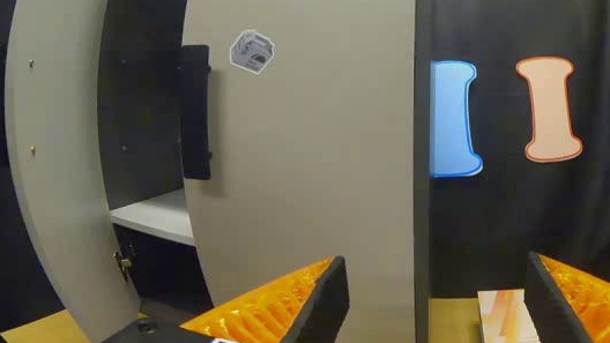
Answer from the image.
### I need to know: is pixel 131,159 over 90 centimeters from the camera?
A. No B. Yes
A.

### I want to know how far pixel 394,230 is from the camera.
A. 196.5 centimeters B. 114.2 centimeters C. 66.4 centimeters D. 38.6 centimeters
D.

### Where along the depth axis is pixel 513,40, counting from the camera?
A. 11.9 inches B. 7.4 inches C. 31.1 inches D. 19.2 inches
C.

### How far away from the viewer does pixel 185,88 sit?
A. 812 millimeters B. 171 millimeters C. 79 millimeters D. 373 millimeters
D.

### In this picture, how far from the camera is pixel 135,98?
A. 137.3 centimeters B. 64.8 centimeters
B.

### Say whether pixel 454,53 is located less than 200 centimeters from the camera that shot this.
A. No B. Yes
B.

